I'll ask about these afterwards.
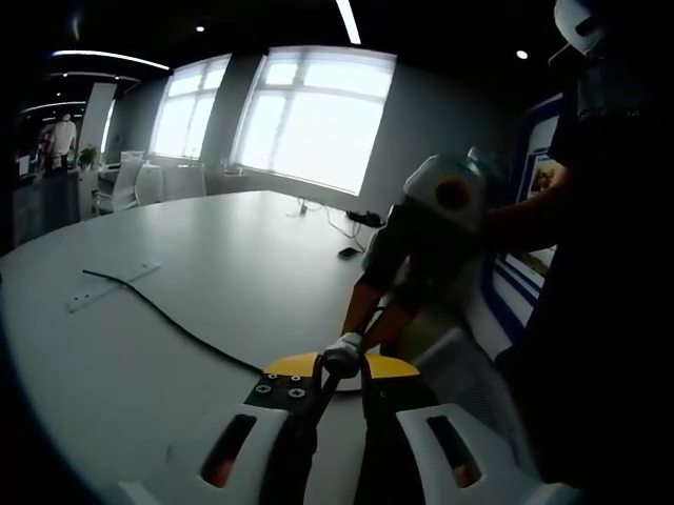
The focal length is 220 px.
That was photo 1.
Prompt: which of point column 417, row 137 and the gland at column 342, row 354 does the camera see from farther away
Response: point column 417, row 137

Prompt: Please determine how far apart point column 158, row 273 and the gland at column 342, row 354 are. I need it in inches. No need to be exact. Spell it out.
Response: twenty-two inches

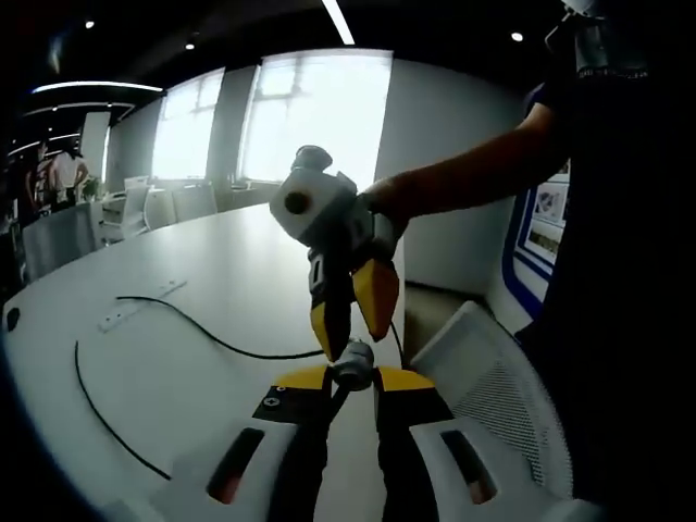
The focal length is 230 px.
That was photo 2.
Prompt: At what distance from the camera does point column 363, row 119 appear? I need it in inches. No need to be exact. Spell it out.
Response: eighty-five inches

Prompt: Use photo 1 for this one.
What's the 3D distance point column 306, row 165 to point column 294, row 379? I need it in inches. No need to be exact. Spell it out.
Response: one hundred four inches

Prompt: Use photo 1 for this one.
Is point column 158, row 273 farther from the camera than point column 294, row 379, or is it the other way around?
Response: point column 158, row 273

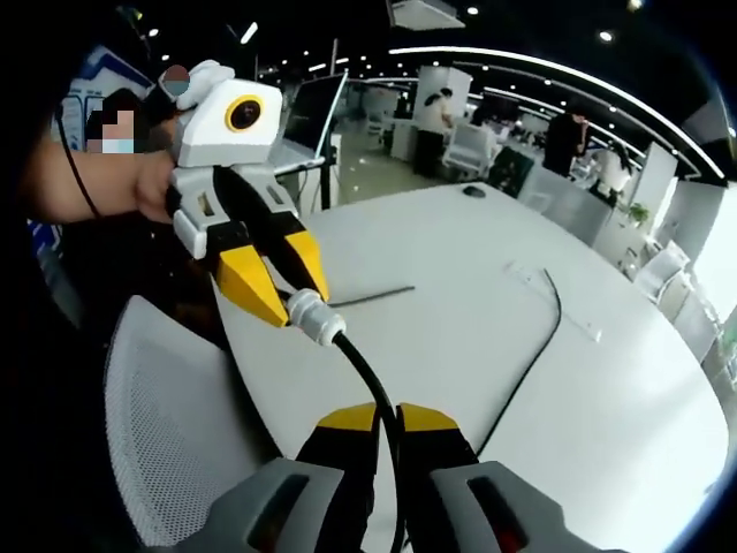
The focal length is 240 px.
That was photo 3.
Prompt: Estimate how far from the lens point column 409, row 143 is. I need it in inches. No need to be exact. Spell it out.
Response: one hundred thirty-seven inches

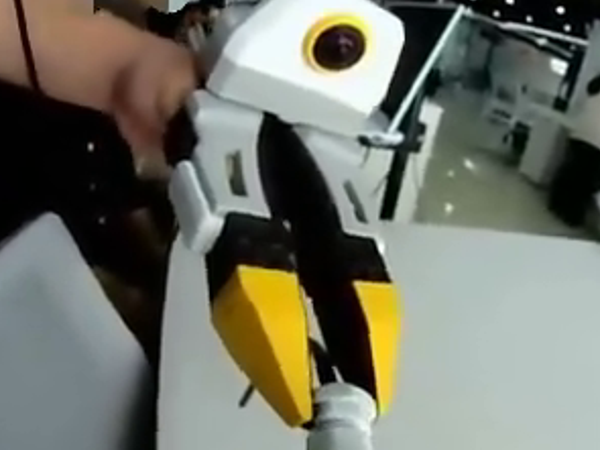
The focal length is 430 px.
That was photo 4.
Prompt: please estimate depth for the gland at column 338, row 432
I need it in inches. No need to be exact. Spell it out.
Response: four inches

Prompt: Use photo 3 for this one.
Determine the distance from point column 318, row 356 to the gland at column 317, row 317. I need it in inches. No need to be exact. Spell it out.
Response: nine inches

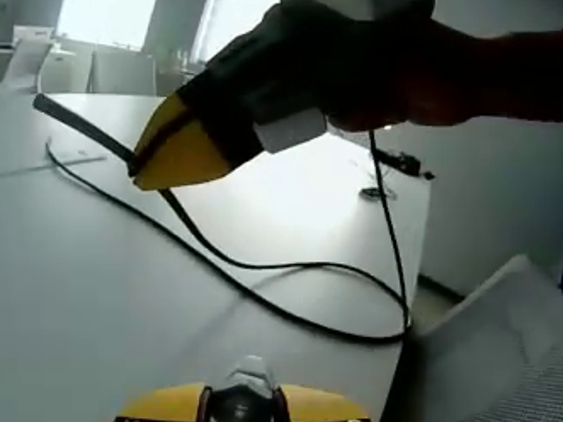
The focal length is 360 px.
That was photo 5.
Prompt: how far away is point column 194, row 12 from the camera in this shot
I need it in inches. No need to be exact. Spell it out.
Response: one hundred fourteen inches

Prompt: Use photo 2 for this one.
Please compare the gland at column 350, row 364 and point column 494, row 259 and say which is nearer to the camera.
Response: the gland at column 350, row 364

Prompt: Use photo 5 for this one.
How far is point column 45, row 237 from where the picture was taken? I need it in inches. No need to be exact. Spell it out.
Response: thirteen inches

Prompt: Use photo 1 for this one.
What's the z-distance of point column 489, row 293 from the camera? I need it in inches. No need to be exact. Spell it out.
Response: seventy-one inches

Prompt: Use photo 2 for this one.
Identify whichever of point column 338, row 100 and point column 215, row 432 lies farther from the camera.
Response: point column 338, row 100

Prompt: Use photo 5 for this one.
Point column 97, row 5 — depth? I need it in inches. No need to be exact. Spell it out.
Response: one hundred thirty-five inches

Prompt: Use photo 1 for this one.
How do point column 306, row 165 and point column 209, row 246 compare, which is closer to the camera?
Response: point column 209, row 246

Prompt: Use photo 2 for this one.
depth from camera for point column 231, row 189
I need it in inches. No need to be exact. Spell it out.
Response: ninety-two inches

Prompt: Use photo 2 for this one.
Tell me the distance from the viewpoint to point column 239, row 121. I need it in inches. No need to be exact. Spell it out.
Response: ninety-seven inches

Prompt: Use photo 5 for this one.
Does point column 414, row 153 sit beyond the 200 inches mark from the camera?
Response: no

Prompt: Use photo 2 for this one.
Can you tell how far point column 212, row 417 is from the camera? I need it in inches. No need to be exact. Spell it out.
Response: nine inches

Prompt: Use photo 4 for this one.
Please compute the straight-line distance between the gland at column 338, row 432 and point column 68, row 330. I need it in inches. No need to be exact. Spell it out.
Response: twelve inches

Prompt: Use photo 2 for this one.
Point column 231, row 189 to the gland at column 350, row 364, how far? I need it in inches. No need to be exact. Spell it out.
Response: one hundred ten inches

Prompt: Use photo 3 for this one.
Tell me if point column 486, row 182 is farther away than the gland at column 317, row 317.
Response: yes

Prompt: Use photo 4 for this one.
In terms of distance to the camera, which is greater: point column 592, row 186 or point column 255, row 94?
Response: point column 592, row 186

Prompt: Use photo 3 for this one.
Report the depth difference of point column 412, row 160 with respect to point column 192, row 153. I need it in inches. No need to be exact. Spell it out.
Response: one hundred thirty-six inches

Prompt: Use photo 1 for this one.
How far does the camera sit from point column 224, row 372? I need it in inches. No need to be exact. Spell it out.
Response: eleven inches

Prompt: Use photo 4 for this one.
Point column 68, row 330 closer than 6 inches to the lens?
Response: no

